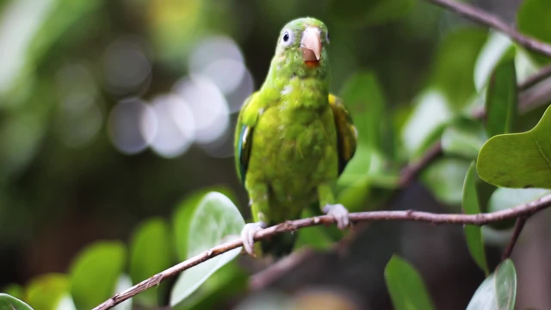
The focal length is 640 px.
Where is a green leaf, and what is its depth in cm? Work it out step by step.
Position in the image: (474, 209)
Edge pixels: (470, 164), (486, 274)
Apparent span = √((486 − 470)² + (274 − 164)²) = 111 px
Real span ≈ 7.0 cm
Distance = focal length × real span ÷ apparent span = 640 × 7.0 ÷ 111 = 40.4 cm
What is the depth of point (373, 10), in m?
0.533
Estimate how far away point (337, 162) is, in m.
0.483
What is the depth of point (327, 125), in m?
0.470
